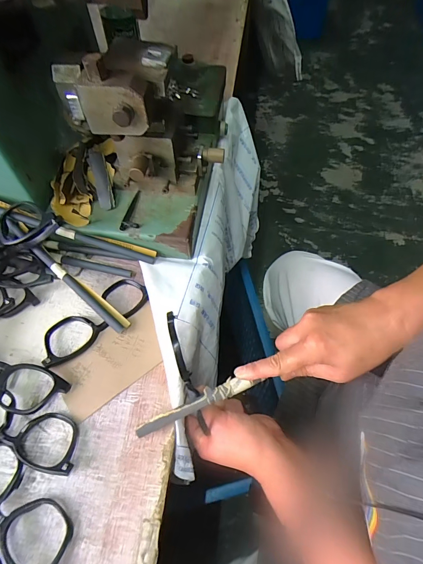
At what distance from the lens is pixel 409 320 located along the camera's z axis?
26.9 cm

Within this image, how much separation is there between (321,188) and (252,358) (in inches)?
41.49

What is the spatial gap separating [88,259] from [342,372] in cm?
32.6

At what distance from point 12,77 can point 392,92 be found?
2.364 meters

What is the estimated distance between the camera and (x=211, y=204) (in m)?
0.476

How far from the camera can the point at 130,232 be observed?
39.4 centimetres

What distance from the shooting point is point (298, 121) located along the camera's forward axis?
1866 mm

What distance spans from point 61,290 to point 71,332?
0.062 m

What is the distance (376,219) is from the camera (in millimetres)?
1429

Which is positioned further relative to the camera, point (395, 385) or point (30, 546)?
point (30, 546)

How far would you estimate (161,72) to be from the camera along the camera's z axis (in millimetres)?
319

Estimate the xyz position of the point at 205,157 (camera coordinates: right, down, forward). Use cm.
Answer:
(-0.8, -16.0, 41.2)

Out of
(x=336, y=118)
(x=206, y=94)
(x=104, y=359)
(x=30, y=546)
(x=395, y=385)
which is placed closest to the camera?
(x=395, y=385)

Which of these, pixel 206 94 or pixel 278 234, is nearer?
pixel 206 94

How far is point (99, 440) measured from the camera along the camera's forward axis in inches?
12.18

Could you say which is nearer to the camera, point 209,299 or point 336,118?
point 209,299

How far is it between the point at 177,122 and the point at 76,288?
0.230 meters

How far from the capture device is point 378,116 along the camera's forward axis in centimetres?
190.3

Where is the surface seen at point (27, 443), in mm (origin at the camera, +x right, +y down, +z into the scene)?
(-178, 156, 310)

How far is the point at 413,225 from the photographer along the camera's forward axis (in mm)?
1400

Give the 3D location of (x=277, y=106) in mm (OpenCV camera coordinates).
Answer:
(404, -1081, 1967)

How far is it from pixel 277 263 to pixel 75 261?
40.1 centimetres

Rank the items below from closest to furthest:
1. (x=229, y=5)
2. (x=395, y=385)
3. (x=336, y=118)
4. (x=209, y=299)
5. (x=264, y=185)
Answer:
(x=395, y=385), (x=209, y=299), (x=229, y=5), (x=264, y=185), (x=336, y=118)
